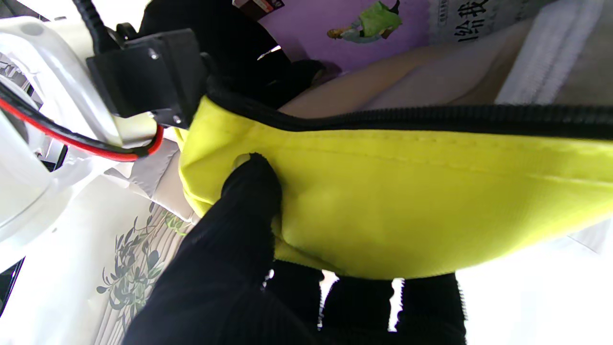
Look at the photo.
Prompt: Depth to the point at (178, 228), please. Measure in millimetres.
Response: ~719 mm.

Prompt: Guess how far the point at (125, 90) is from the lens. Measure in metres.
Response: ~0.114 m.

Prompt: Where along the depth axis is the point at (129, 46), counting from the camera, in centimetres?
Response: ~10.8 cm.

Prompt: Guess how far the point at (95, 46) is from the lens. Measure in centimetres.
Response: ~10.8 cm.

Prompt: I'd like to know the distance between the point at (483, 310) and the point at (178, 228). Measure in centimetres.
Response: ~70.7 cm.

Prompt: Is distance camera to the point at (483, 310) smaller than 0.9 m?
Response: Yes.

